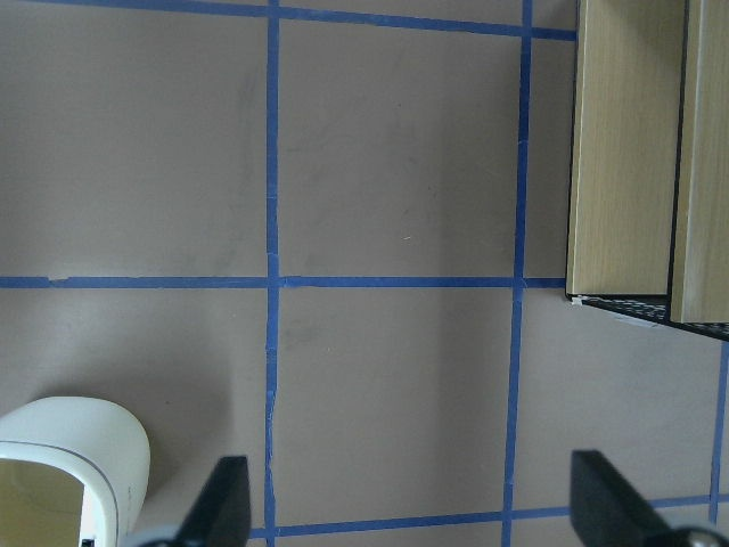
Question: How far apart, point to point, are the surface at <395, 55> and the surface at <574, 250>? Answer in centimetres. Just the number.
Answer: 24.8

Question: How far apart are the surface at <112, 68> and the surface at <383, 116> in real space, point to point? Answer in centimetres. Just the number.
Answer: 23.5

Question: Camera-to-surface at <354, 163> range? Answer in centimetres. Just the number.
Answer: 48.1

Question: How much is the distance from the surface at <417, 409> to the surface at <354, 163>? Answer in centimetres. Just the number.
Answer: 24.3

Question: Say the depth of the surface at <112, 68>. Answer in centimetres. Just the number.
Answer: 44.3

